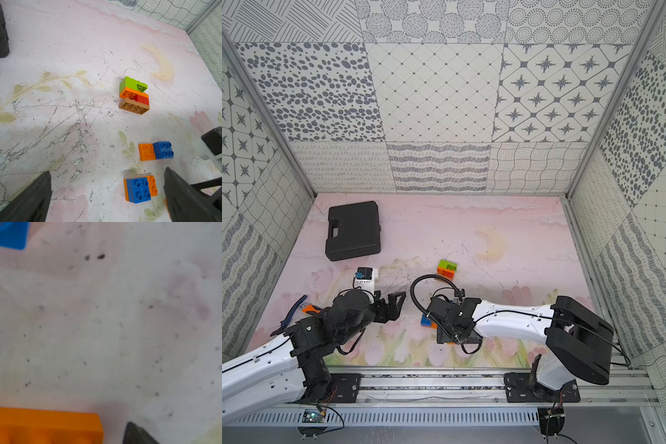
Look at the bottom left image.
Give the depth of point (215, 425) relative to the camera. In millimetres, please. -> The camera is separated from point (215, 425) by 130 millimetres.
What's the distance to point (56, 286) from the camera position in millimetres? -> Point (56, 286) appears at a camera distance of 92 millimetres.
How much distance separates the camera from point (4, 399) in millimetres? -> Point (4, 399) appears at a camera distance of 103 millimetres.
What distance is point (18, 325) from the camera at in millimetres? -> In camera coordinates, point (18, 325) has a depth of 93 millimetres.
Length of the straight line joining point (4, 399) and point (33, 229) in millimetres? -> Point (4, 399) and point (33, 229) sit about 65 millimetres from each other.
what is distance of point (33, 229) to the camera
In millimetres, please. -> The depth of point (33, 229) is 83 millimetres.
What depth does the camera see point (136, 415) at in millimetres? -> The depth of point (136, 415) is 120 millimetres.
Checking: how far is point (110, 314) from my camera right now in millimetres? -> The camera's distance to point (110, 314) comes out to 101 millimetres.
